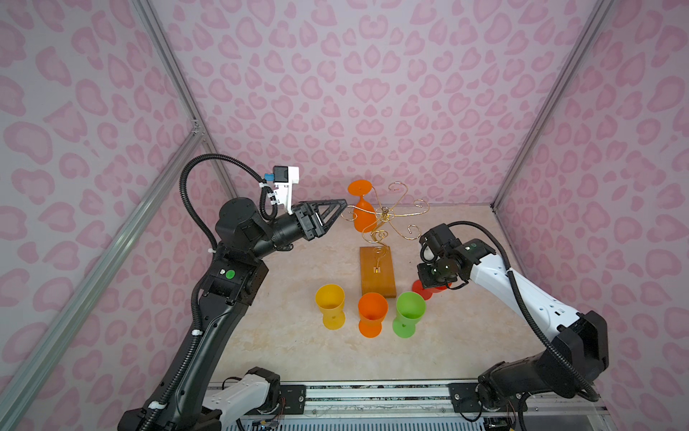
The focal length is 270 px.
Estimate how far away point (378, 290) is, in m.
0.950
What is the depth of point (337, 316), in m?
0.897
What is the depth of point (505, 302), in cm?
51.7
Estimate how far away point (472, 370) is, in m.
0.803
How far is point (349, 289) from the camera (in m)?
0.970
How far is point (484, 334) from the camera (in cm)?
86.7
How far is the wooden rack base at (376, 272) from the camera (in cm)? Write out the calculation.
Physical size ≈ 12.2 cm
Endpoints: (360, 273), (393, 271)
Apparent size = sqrt((393 - 360)^2 + (273 - 271)^2) = 33 px
Depth = focal length * physical size / apparent size = 270 * 12.2 / 33 = 99.8 cm
